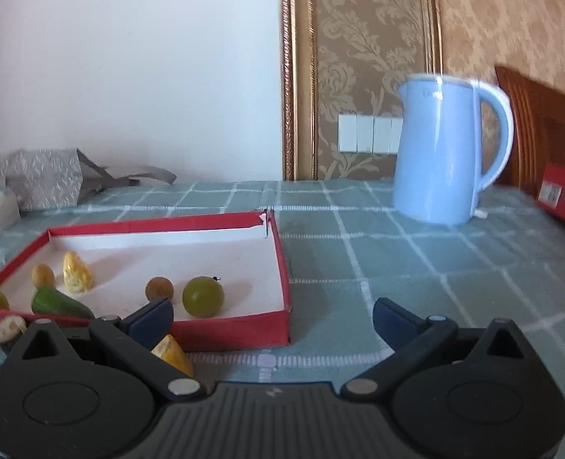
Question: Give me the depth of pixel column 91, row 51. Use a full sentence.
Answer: From the viewpoint of this photo, pixel column 91, row 51 is 65.6cm away.

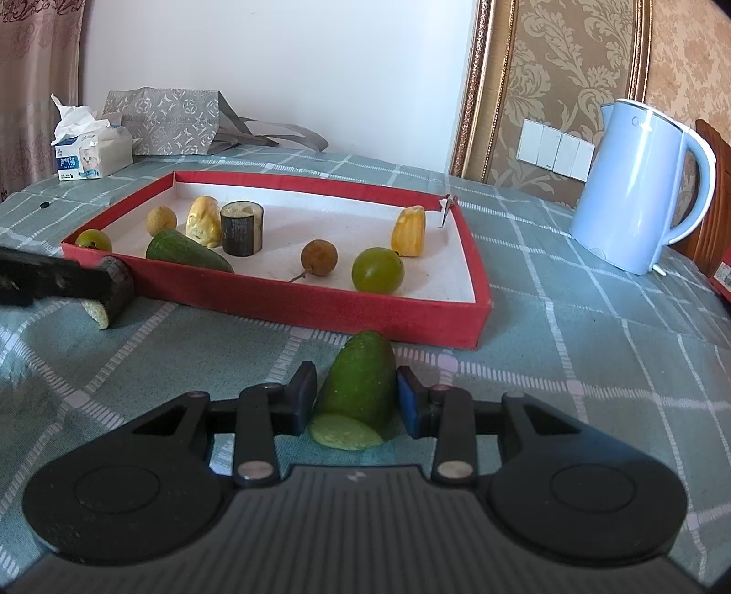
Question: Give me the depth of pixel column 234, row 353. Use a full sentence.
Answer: From the viewpoint of this photo, pixel column 234, row 353 is 18.2cm away.

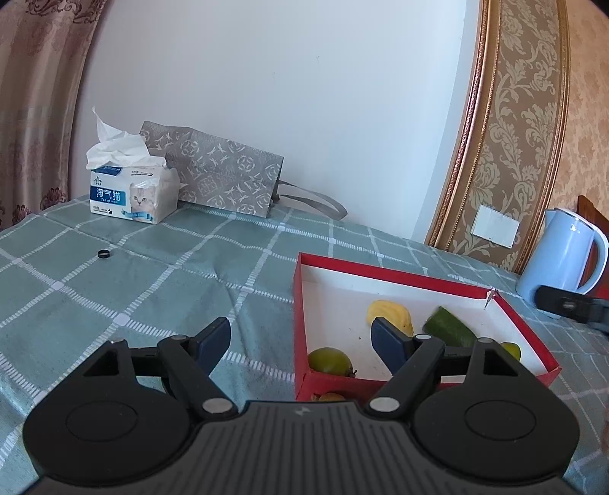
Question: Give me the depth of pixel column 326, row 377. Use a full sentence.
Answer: From the viewpoint of this photo, pixel column 326, row 377 is 16.8cm away.

